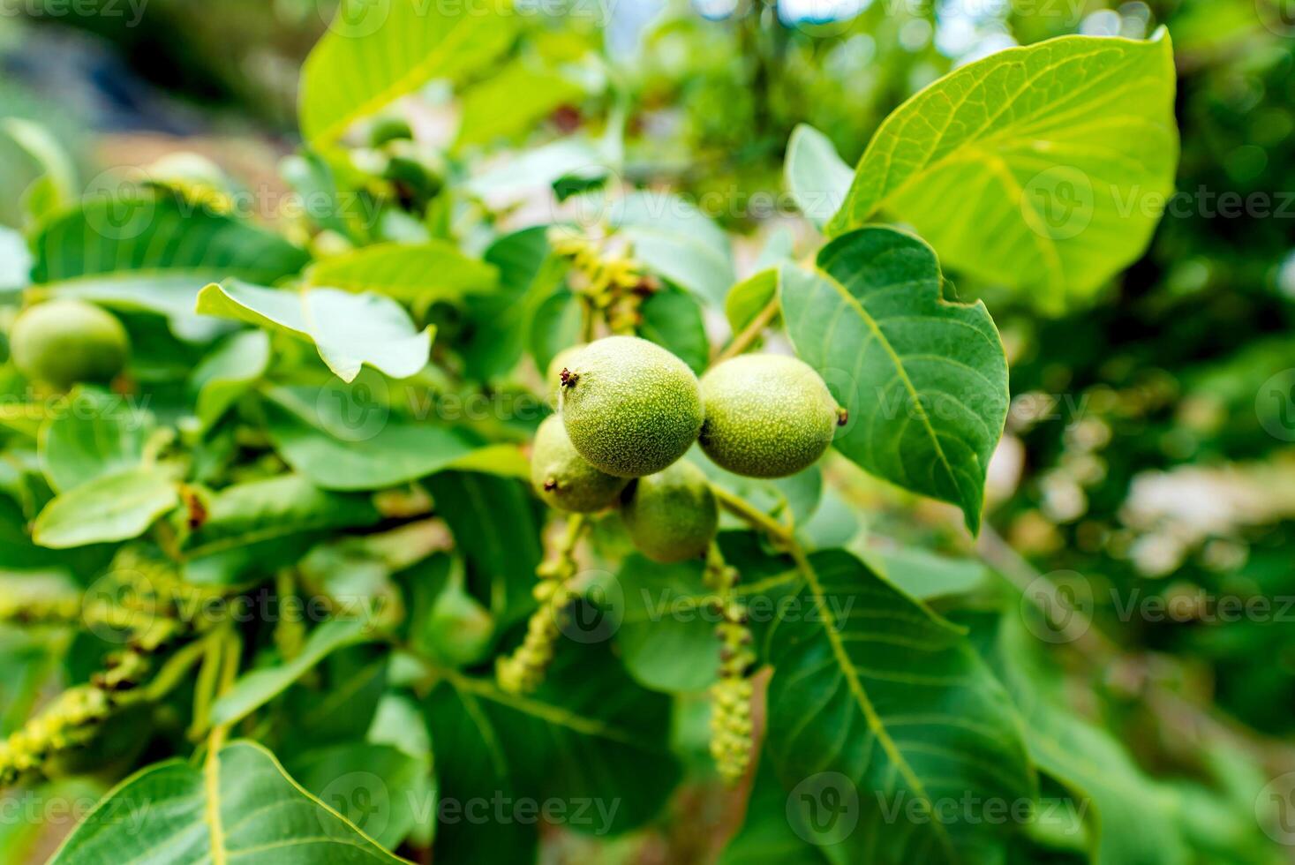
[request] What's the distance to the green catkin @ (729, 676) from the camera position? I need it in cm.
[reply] About 21.0 centimetres from the camera.
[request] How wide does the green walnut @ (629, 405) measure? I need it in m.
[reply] Somewhere near 0.029 metres.
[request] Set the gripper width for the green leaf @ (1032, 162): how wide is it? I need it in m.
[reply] Best guess: 0.073 metres.
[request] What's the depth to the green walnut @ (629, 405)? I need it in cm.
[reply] I'd say 17.0 centimetres.
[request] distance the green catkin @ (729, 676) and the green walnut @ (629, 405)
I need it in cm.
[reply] approx 7.8 centimetres
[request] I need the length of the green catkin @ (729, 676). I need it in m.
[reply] About 0.056 metres.
